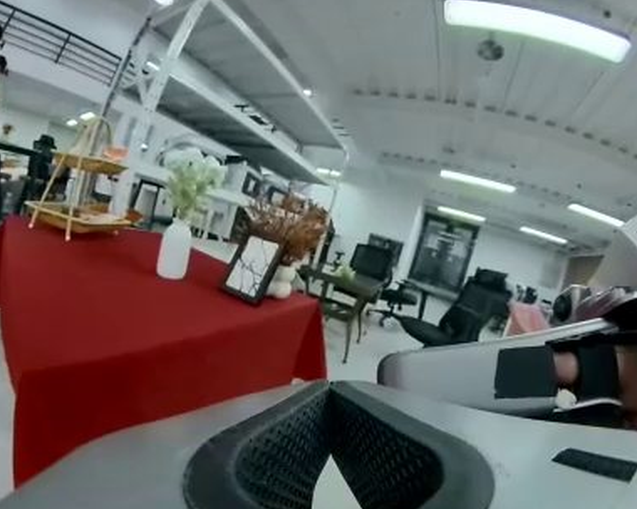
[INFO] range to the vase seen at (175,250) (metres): 0.49
